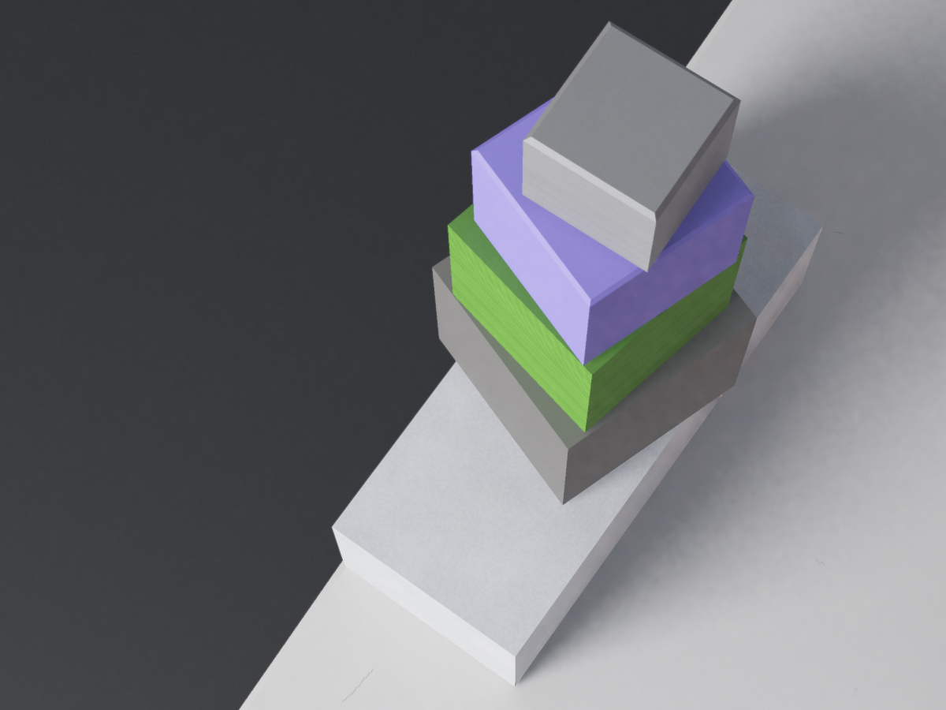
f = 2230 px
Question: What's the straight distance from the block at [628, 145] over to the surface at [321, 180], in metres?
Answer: 0.94 m.

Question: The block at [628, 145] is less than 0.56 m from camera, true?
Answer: Yes.

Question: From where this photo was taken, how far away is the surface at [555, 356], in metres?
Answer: 0.45 m.

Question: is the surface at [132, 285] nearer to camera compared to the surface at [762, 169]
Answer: No.

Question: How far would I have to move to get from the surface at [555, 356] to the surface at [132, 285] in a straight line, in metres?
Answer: 0.87 m.

